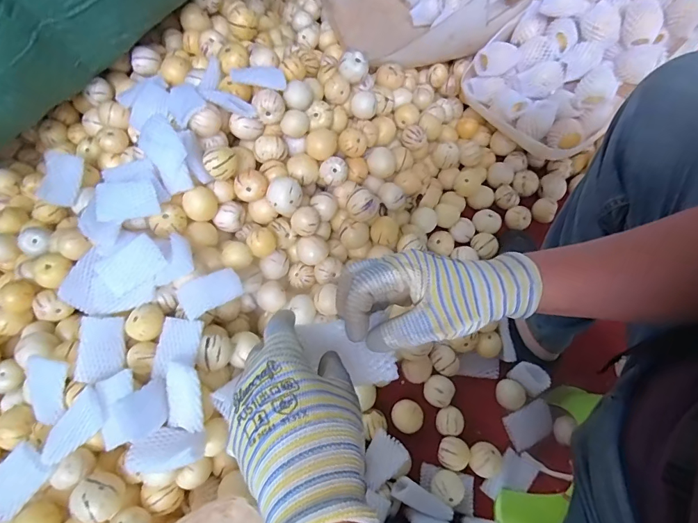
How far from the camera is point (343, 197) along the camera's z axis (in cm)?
71.7

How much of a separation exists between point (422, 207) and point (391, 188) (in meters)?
0.086

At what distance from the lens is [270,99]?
24.94 inches

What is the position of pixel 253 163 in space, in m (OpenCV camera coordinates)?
(-0.163, -0.167, 0.680)

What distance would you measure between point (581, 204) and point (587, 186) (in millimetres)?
29

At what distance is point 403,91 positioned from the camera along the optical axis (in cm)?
81.5

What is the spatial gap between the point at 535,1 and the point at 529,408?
0.763 meters

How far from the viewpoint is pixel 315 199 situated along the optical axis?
2.268ft

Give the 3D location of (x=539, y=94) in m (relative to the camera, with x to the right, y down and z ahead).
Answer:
(0.373, -0.326, 0.784)

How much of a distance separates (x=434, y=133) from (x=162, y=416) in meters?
0.698

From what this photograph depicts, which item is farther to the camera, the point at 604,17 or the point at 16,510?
the point at 604,17

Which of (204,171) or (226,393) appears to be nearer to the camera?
(226,393)

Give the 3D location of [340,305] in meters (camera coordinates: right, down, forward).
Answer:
(-0.007, 0.036, 0.327)

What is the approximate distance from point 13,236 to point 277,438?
0.709m

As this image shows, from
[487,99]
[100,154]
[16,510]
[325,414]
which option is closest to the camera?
[325,414]

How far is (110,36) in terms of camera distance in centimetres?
64.1

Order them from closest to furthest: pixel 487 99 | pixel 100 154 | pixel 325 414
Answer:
pixel 325 414, pixel 100 154, pixel 487 99

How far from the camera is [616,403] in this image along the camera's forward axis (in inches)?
14.17

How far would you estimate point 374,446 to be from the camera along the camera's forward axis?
63.8cm

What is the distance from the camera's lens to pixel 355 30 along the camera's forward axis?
34.28 inches

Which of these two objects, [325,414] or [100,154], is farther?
[100,154]

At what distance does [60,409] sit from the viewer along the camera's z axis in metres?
0.532

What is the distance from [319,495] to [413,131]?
694 millimetres
